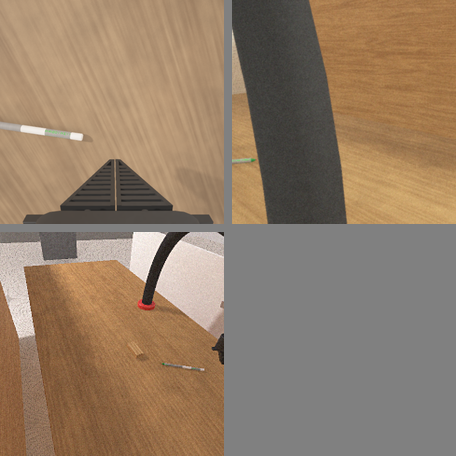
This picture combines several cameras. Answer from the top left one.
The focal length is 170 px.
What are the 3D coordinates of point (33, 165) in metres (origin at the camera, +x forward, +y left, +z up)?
(0.226, 0.105, -0.073)

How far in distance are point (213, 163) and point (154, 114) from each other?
0.102 m

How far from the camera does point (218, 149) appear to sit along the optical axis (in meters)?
0.212

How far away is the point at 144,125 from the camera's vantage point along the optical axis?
20.5 cm

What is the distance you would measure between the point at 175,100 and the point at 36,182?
8.36 inches

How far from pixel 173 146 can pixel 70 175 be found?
140 millimetres

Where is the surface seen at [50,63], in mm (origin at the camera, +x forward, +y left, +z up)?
(186, 68, 54)

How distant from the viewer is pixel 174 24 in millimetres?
172

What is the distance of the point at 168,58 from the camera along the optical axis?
182 millimetres

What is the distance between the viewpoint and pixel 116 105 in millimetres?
198

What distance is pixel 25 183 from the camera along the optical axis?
234 mm

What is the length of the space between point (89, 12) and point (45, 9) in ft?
0.146

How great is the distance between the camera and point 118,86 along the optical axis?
0.629ft

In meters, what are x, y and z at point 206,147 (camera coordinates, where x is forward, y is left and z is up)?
(0.211, -0.116, -0.043)

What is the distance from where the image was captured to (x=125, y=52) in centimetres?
18.1

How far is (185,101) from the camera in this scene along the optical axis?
0.195m
